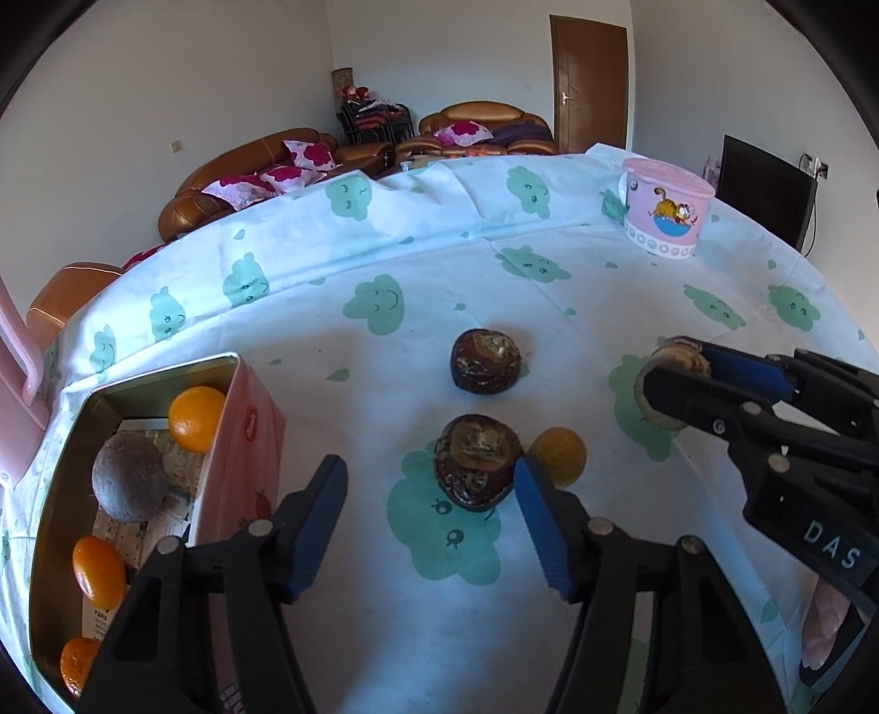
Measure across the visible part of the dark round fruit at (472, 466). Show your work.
True span ≈ 3.8 cm
Endpoints: (460, 507), (489, 417)
Span in the image = √((489 - 460)² + (507 - 417)²) = 95 px
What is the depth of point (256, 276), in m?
0.259
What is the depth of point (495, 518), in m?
0.126
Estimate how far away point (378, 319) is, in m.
0.221
